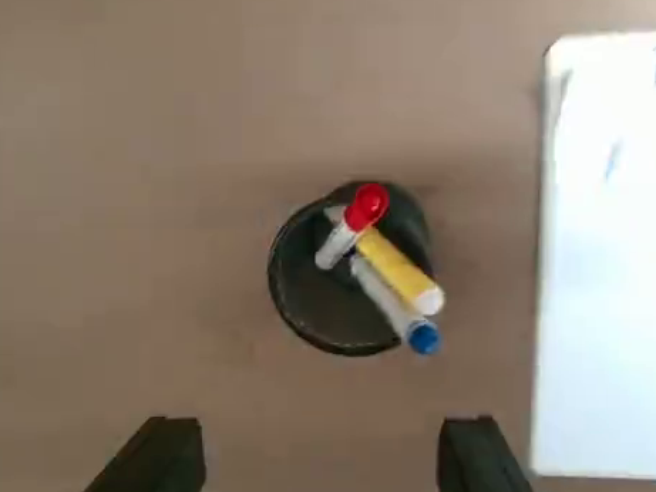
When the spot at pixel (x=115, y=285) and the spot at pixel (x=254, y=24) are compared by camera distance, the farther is the spot at pixel (x=115, y=285).
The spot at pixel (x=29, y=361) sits 46.0 cm from the camera.
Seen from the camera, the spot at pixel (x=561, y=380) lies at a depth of 38.1 cm.
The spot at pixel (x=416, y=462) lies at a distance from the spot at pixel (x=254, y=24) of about 33.9 cm.
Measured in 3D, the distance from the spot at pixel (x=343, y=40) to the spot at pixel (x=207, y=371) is 26.5 cm.
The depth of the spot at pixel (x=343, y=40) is 35.5 cm.
